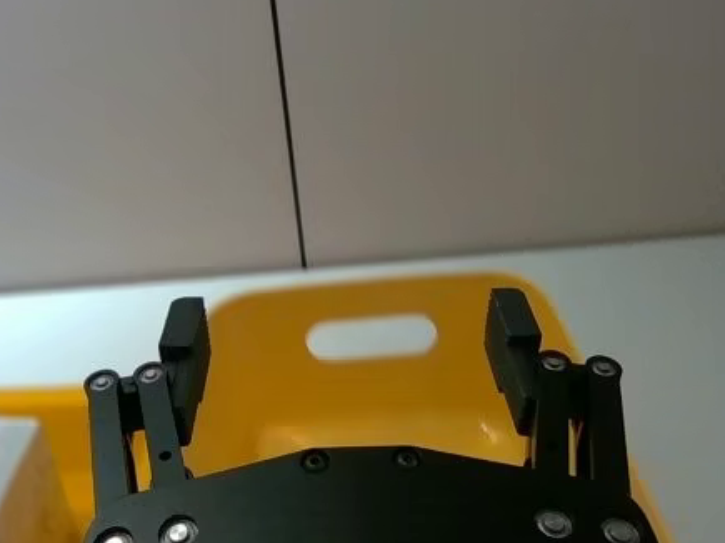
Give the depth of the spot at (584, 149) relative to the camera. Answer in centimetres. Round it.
Estimated at 53 cm.
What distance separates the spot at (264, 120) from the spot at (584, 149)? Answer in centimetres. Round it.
I get 26 cm.
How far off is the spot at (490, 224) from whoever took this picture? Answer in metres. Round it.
About 0.58 m from the camera.
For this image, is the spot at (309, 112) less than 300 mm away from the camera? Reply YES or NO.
NO
